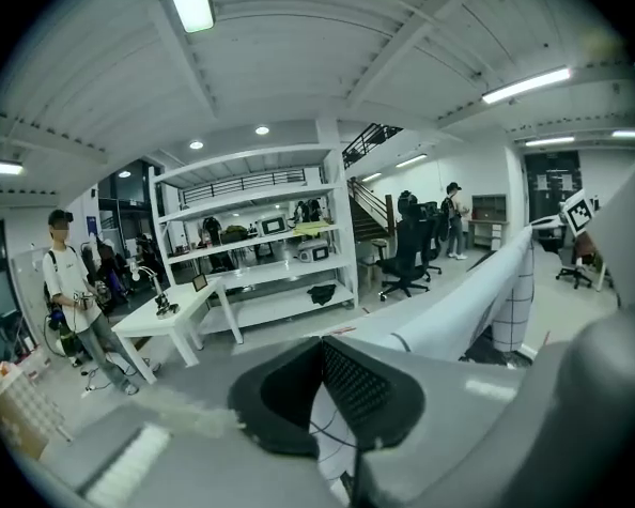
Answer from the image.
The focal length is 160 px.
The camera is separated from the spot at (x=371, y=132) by 4.47 metres.
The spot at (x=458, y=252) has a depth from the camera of 2.92 metres.
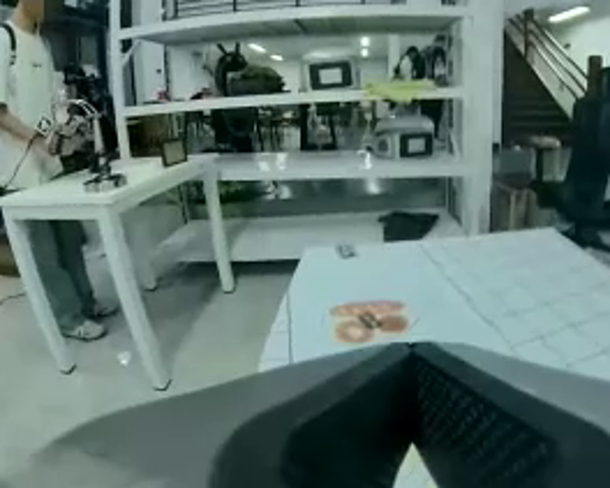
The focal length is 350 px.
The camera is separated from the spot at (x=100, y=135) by 1.14 metres.
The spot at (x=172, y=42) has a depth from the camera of 2.09 metres.
